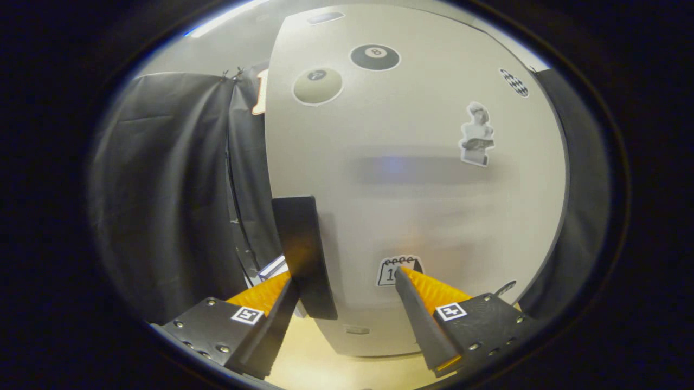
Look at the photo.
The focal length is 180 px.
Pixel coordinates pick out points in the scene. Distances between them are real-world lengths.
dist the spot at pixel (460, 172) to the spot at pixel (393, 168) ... 5.0 centimeters
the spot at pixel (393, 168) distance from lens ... 10.9 centimeters
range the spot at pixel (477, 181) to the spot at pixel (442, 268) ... 8.6 centimeters
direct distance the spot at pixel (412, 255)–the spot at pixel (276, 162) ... 12.7 centimeters
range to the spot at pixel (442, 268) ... 12.6 centimeters
